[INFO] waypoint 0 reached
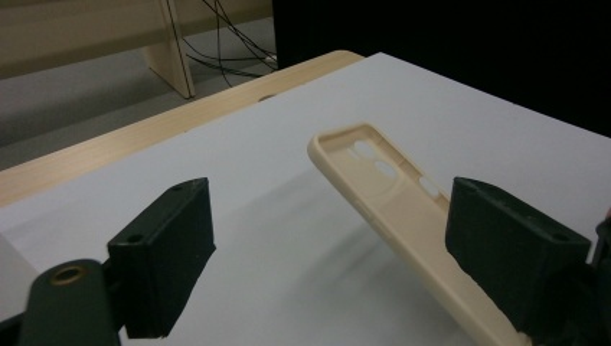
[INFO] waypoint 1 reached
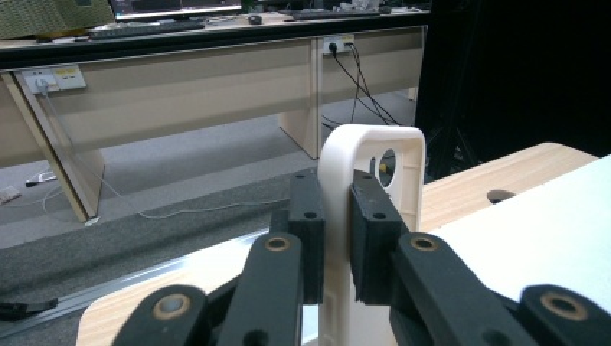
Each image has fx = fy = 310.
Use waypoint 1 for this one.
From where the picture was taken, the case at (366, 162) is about 14cm away.
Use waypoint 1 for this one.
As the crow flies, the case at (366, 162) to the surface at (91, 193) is 180cm.
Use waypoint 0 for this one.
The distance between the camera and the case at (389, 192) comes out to 22cm.
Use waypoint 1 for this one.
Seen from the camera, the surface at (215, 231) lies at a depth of 143cm.
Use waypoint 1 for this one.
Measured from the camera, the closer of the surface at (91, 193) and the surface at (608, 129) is the surface at (608, 129).
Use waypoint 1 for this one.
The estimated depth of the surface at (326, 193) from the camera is 10cm.
